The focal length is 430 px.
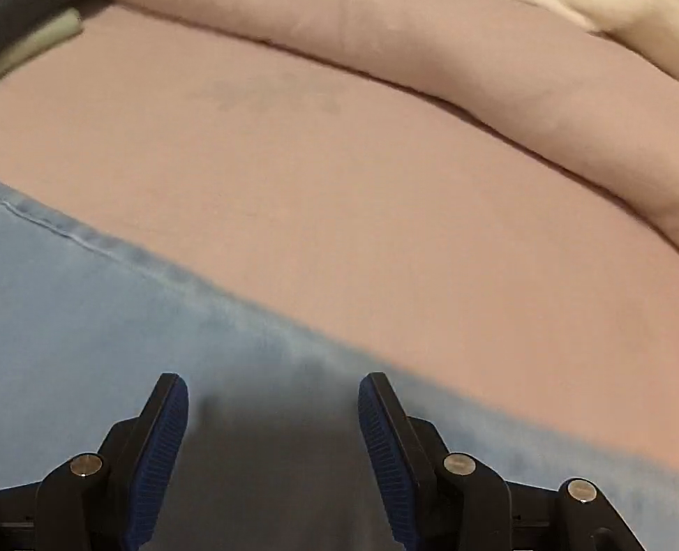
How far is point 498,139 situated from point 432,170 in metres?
0.07

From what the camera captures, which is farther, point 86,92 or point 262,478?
point 86,92

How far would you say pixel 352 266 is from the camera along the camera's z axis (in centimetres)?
18.2

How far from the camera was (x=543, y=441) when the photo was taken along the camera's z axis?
149 millimetres

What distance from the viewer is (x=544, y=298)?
0.19 meters

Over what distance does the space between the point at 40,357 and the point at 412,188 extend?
18.7 cm

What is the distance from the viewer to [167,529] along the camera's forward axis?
0.364 ft

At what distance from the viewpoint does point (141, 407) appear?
13.2cm

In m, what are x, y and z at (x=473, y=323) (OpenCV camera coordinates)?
(0.057, 0.020, 0.175)

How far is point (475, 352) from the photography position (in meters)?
0.17

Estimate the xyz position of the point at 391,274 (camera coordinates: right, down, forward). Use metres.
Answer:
(0.022, 0.000, 0.183)

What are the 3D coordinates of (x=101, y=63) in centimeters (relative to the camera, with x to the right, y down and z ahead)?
(-16.7, -15.5, 25.0)

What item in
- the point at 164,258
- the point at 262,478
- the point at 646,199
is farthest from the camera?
the point at 646,199

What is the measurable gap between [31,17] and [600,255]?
1.316 feet

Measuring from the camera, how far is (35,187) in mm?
180

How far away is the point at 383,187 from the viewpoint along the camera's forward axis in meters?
0.21

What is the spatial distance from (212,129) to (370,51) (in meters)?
0.11

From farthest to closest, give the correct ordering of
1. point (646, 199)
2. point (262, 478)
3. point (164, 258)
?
point (646, 199) > point (164, 258) > point (262, 478)

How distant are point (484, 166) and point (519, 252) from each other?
6.2cm

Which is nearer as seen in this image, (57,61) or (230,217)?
(230,217)

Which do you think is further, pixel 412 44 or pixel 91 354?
pixel 412 44

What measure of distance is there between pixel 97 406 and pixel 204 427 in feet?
0.13

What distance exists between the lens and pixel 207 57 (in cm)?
26.5
